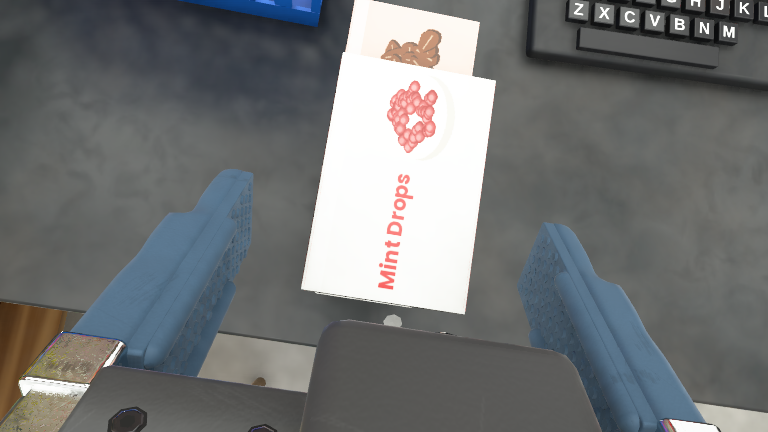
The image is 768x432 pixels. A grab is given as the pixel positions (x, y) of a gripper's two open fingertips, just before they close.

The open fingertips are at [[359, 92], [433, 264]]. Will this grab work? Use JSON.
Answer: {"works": false, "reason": "too_narrow"}

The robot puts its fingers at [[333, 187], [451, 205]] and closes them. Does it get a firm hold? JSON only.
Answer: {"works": false, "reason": "too_narrow"}

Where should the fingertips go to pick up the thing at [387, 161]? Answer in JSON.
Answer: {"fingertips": [[298, 177], [486, 209]]}

